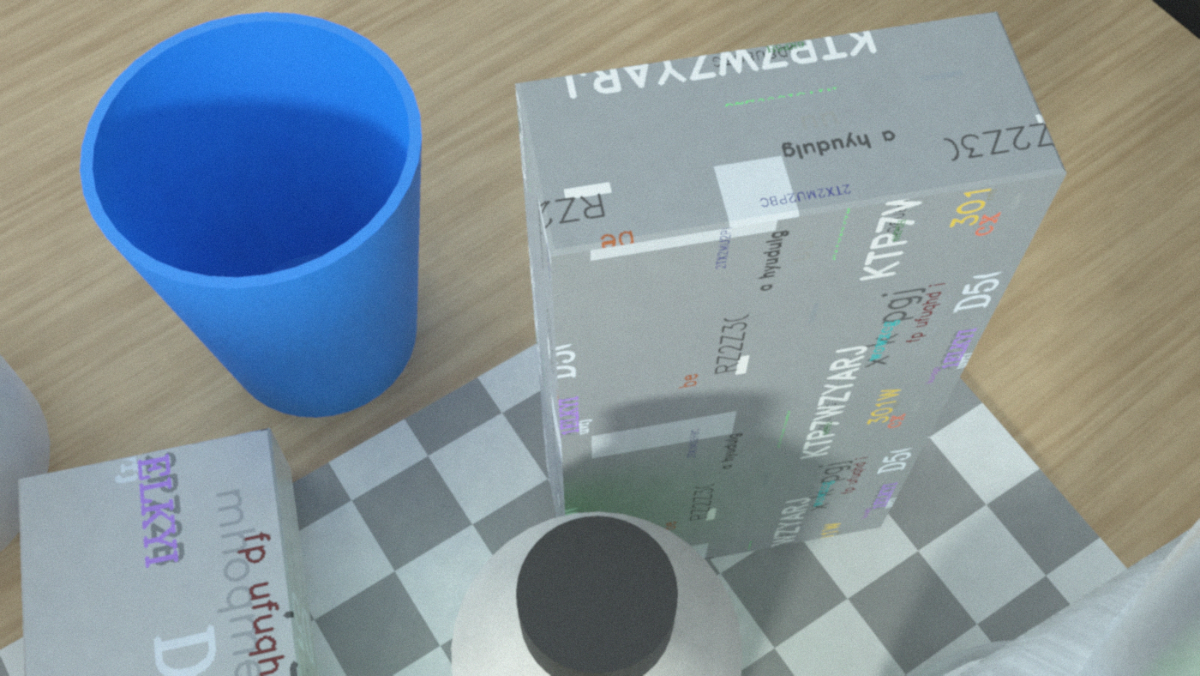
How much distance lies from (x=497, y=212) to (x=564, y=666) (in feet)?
0.737

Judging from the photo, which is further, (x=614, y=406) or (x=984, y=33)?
(x=614, y=406)

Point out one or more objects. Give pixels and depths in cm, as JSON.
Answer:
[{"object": "cup", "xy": [267, 195], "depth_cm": 40.5}]

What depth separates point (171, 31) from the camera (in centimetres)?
48.0

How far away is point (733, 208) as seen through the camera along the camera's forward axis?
0.758 ft

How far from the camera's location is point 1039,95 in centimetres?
46.7

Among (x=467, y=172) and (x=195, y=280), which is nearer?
(x=195, y=280)

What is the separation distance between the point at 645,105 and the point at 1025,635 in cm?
12.2

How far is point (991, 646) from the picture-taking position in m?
0.341

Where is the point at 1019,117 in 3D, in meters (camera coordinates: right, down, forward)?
(0.074, -0.039, 0.240)

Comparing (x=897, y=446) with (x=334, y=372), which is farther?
(x=334, y=372)

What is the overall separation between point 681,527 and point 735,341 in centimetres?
10.2

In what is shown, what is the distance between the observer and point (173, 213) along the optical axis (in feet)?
1.238

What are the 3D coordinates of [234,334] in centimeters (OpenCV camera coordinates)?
(-9.3, -0.1, 34.7)

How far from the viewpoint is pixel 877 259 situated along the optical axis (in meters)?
0.250

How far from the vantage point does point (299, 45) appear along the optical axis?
1.184ft

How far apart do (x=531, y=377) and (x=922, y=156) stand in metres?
0.197

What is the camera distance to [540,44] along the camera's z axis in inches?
18.80
